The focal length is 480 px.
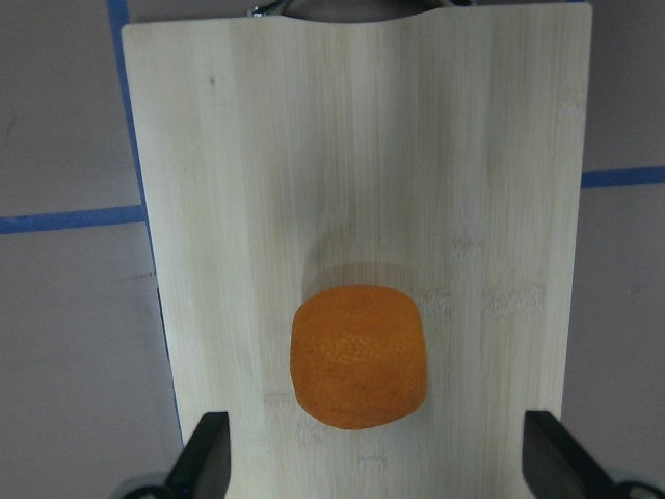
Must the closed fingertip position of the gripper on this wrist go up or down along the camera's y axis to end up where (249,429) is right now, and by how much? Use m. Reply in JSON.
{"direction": "down", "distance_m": 0.052}

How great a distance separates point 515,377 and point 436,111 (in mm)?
167

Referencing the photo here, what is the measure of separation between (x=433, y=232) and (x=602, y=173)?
0.102m

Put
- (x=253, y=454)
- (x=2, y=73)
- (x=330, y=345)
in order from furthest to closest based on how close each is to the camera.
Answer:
(x=253, y=454) → (x=2, y=73) → (x=330, y=345)

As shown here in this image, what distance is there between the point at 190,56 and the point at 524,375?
0.261 metres

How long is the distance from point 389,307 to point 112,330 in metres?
0.171

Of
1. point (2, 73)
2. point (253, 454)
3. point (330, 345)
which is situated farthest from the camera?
point (253, 454)

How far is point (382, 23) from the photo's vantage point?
235 mm

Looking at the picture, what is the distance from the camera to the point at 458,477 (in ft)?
1.012

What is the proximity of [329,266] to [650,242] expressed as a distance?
0.631 ft

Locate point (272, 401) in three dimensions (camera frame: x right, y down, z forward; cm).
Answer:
(-3.9, 9.2, 28.9)

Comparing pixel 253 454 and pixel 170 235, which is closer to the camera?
pixel 170 235

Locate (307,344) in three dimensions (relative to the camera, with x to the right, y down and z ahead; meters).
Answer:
(-0.014, 0.044, 0.222)

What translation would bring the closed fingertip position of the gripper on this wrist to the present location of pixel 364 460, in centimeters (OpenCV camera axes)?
(0.5, 7.4, 14.1)

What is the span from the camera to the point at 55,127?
0.255 metres

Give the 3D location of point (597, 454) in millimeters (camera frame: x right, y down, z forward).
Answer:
(178, 140, 326)

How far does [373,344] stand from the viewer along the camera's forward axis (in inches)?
8.48

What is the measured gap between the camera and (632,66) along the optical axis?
257 mm

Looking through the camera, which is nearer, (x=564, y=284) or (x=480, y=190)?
(x=480, y=190)

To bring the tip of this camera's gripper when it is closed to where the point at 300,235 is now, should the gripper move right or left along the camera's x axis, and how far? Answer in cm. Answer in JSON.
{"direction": "left", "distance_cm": 3.2}

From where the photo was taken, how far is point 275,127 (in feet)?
0.805

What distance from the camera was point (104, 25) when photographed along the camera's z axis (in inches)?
9.52

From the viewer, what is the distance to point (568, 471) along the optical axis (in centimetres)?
11.7

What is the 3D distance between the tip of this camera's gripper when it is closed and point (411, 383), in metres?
0.062

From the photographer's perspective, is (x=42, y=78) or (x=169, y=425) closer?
(x=42, y=78)

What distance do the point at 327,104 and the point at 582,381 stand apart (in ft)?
0.772

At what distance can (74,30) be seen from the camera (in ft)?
0.795
